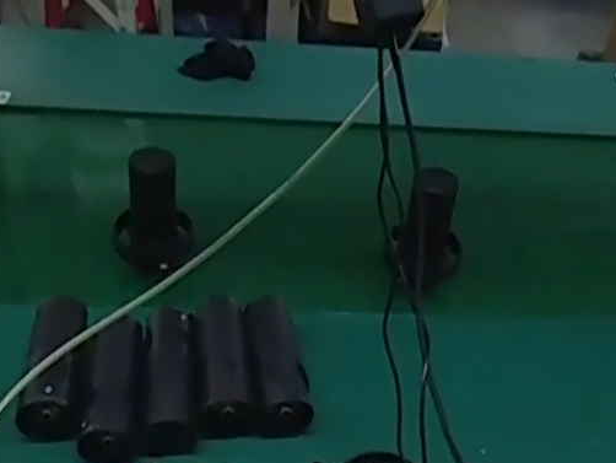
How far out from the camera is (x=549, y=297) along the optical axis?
1.020 meters

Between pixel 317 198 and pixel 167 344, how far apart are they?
1.023 ft

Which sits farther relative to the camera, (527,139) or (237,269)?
(527,139)

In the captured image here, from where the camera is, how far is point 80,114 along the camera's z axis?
1823mm

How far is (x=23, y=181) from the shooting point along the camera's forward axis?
1370mm

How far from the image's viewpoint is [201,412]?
2.459 ft

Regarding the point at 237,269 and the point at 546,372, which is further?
the point at 237,269

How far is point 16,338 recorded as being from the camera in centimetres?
85.4

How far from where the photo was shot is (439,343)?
98.5 cm

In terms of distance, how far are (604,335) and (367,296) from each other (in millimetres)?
338

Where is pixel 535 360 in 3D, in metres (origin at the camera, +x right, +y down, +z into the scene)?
(0.294, 0.167, 0.977)

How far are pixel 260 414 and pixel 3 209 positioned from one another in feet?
2.739

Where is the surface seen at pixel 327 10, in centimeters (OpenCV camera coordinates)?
(6.7, -76.1, 268.5)

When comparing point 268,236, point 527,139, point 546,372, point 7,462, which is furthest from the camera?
point 527,139

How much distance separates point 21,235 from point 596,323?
3.257 feet

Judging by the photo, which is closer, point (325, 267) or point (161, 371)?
point (161, 371)

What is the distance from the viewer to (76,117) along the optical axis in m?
1.851

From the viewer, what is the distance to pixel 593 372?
97.6cm

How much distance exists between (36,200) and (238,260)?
459 mm

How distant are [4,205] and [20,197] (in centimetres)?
4.4

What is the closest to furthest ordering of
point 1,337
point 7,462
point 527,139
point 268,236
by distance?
point 7,462 < point 1,337 < point 268,236 < point 527,139

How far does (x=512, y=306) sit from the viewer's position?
0.977 meters

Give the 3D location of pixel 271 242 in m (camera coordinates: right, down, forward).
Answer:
(-0.051, 0.016, 1.097)
